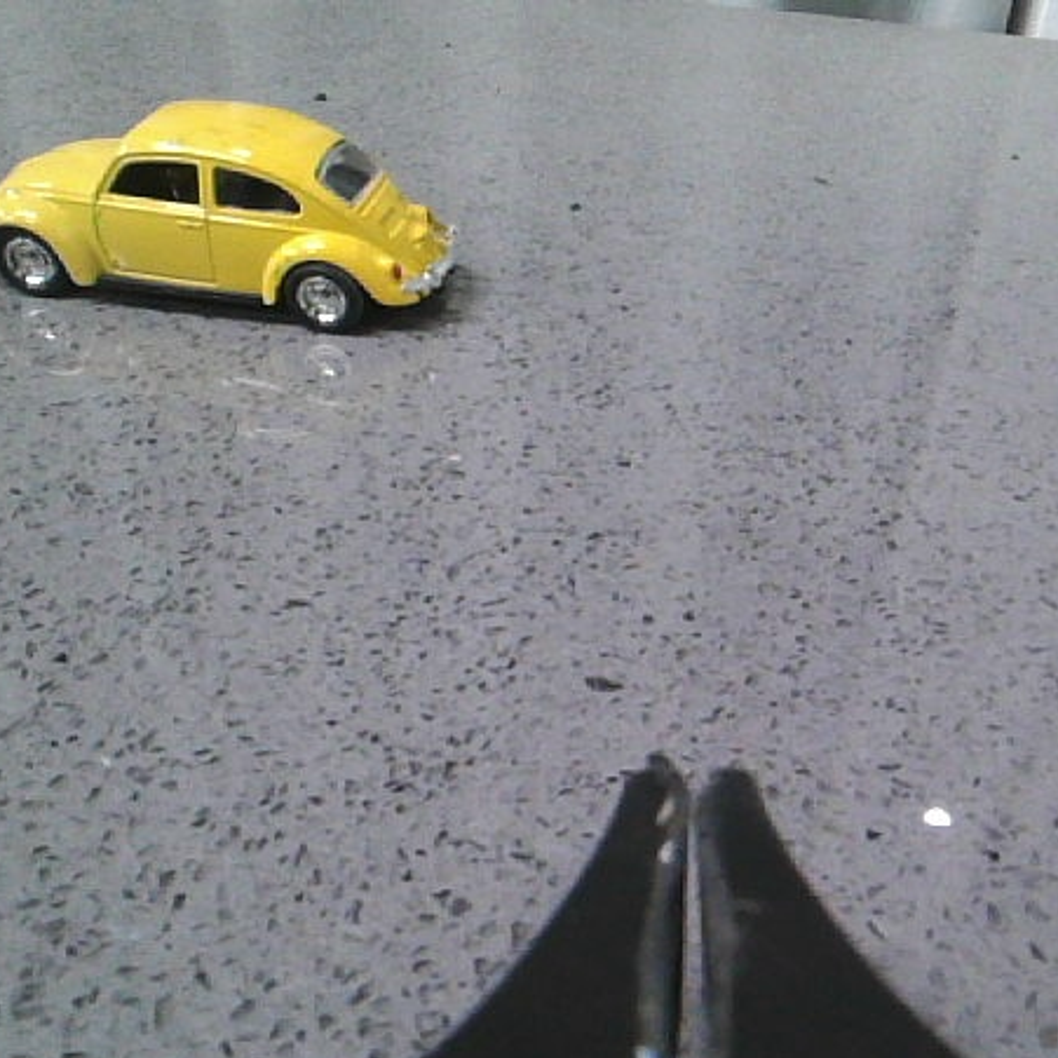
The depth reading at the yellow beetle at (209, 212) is 10.3 inches.
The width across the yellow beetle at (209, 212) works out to 1.8 inches.
